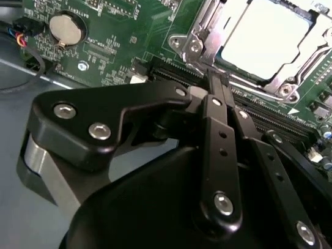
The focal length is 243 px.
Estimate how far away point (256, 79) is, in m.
0.17
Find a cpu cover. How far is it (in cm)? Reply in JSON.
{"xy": [211, 16], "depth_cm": 14.1}
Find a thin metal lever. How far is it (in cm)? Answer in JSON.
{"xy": [199, 13], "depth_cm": 14.3}
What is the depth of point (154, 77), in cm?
16.5
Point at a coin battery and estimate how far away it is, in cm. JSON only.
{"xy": [64, 28], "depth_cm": 15.1}
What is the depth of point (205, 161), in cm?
7.5
